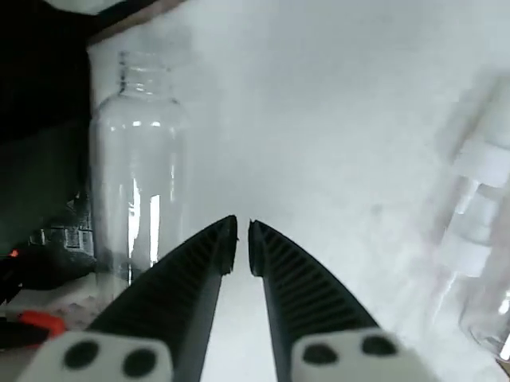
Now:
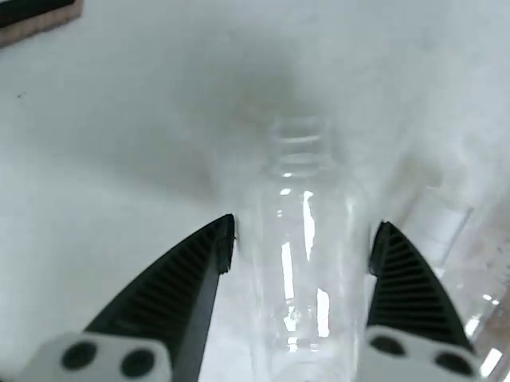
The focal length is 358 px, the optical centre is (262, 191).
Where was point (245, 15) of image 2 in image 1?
out of view
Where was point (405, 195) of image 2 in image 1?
[464, 109]
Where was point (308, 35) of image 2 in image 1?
out of view
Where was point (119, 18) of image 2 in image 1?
out of view
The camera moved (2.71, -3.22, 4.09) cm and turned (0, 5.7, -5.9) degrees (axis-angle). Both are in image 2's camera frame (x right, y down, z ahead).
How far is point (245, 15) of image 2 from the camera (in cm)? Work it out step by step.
Match in image 1: out of view, so can't triangulate
Depth ≈ 11.9 cm
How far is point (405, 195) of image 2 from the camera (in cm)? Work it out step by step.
Match in image 1: (464, 109)
Lens distortion: small
Without the rotation = (464, 109) rotated by (0, -5.7, 5.9) degrees = (426, 131)
Disparity in y = 131 − 195 = -64 px
Pixels from centre = 131 − 191 = -60 px
Depth = (focal length × move down − pixels from centre × move ahead) ÷ disparity = (358 × (-3.22) − (-60) × 4.09) ÷ (-64) = (-1152.76 − (-245.4)) ÷ (-64) = -907.36 ÷ (-64) = 14.2 cm
